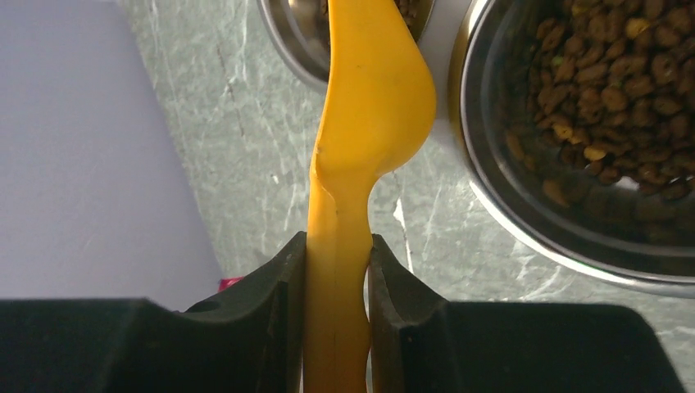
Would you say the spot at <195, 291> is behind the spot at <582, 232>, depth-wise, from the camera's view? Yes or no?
Yes.
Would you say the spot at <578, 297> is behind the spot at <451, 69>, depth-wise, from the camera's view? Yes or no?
Yes.
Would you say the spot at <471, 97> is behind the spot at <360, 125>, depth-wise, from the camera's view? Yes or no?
Yes.
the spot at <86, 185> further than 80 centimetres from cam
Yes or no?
No.
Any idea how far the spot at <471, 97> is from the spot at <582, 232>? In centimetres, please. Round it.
Around 7 centimetres.
